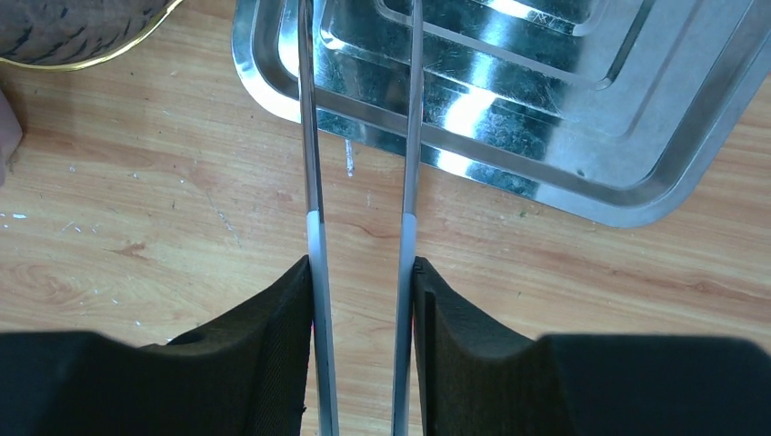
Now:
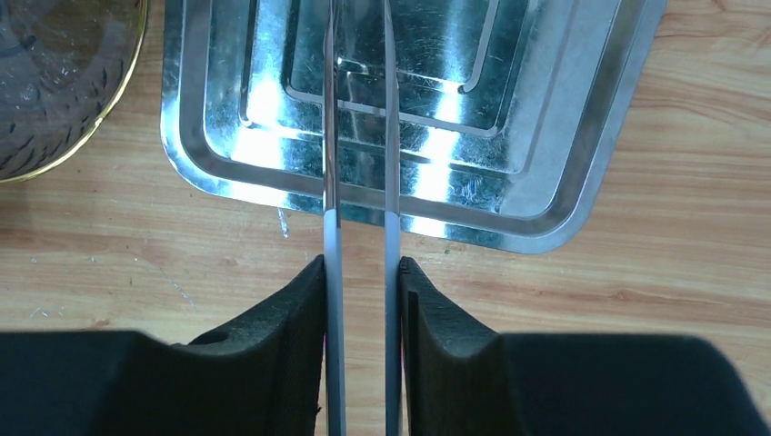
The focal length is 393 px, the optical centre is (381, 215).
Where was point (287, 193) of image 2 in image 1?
[363, 126]
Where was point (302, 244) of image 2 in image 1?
[366, 187]
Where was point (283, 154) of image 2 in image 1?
[362, 82]
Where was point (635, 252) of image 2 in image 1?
[727, 240]
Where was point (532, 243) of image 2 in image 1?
[621, 216]
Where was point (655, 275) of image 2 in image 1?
[745, 269]
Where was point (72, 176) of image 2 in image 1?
[123, 79]
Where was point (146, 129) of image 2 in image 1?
[213, 34]
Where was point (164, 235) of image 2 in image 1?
[216, 158]
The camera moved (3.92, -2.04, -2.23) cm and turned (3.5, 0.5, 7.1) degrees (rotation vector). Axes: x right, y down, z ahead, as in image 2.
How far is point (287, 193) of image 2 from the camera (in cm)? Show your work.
Same point in image 1: (363, 126)
Lens distortion: small
Corrected for the turn = (363, 126) rotated by (-3.5, -0.5, -7.1) degrees = (351, 154)
Disparity in x = 351 - 287 = 64 px
Pixels from centre = 351 - 381 = -30 px
Depth = (focal length * move right - pixels from centre * move ahead) / disparity = (393 * 3.92 - (-30) * (-2.23)) / 64 = (1540.56 - 66.9) / 64 = 1473.66 / 64 = 23.0 cm
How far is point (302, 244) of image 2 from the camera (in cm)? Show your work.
Same point in image 1: (366, 187)
Lens distortion: small
Corrected for the turn = (366, 187) rotated by (-3.5, -0.5, -7.1) degrees = (361, 213)
Disparity in x = 361 - 302 = 59 px
Pixels from centre = 361 - 381 = -20 px
Depth = (focal length * move right - pixels from centre * move ahead) / disparity = (393 * 3.92 - (-20) * (-2.23)) / 59 = (1540.56 - 44.6) / 59 = 1495.96 / 59 = 25.4 cm
